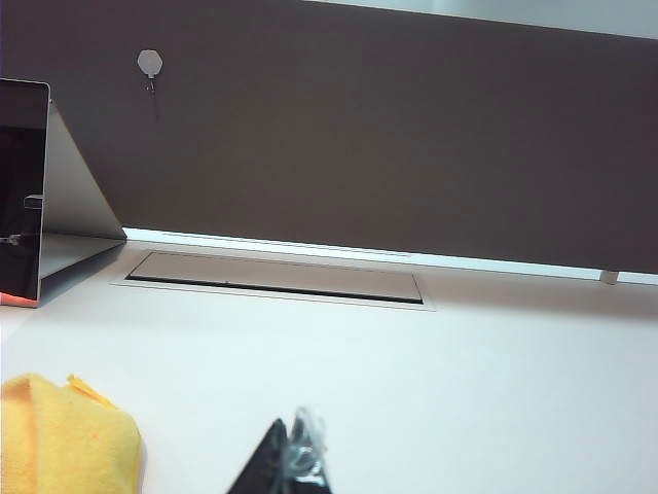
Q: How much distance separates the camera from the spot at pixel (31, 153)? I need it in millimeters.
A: Approx. 478 mm.
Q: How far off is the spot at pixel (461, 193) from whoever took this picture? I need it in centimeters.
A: Approx. 66.6 cm.
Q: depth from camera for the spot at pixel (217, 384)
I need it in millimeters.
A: Approx. 398 mm.
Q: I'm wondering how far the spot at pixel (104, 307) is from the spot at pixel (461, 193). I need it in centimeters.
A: Approx. 47.7 cm.
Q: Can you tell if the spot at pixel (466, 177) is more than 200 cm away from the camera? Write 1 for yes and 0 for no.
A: 0
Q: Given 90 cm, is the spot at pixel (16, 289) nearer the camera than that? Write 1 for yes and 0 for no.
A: 1
